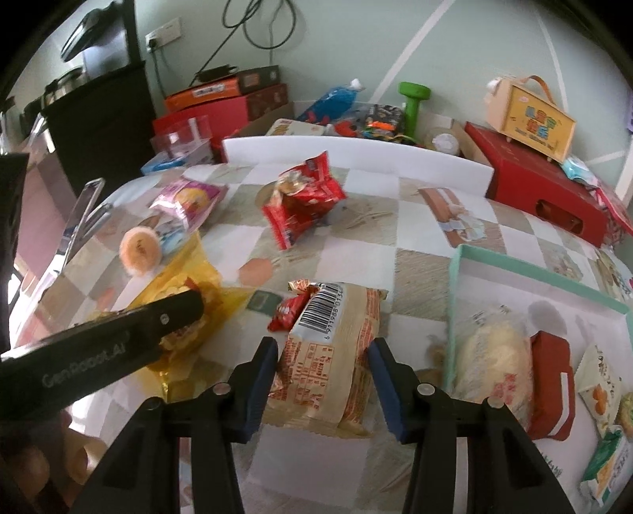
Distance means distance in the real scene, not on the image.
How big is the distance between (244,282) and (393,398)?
0.473 ft

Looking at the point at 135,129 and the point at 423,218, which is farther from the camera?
the point at 135,129

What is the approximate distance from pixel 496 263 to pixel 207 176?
1.137ft

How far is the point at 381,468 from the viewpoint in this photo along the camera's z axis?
101 mm

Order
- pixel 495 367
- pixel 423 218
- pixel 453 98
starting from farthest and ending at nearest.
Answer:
pixel 453 98 > pixel 423 218 > pixel 495 367

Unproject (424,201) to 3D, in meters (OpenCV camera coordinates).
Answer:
(0.112, -0.084, 0.236)

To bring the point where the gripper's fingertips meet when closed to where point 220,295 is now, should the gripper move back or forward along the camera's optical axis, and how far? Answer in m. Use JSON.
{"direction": "forward", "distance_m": 0.022}

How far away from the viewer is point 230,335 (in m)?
0.16

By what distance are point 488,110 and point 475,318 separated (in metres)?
0.56

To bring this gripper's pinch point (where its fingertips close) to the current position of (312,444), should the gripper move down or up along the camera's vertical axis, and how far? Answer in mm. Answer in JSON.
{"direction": "down", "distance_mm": 55}

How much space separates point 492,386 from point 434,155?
0.927 ft

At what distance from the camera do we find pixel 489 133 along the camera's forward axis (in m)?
0.36

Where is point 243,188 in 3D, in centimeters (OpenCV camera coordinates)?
(-9.0, -10.7, 26.3)

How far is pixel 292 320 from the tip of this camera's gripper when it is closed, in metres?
0.02

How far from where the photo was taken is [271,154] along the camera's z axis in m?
0.32

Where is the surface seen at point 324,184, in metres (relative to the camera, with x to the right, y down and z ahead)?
(0.003, -0.078, 0.189)

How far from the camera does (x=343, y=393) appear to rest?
0.10 m

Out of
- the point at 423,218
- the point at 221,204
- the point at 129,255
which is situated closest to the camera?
the point at 129,255

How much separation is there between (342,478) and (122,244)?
0.809 feet

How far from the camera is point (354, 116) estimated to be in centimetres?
44.3

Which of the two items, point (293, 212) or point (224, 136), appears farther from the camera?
point (224, 136)

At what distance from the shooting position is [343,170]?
279mm

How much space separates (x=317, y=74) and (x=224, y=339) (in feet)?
1.99

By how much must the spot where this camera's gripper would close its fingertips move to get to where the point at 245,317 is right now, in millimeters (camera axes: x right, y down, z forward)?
(-54, -9, 36)

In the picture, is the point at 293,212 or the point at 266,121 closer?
the point at 293,212

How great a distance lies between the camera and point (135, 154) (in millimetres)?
413

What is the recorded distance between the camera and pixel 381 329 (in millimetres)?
157
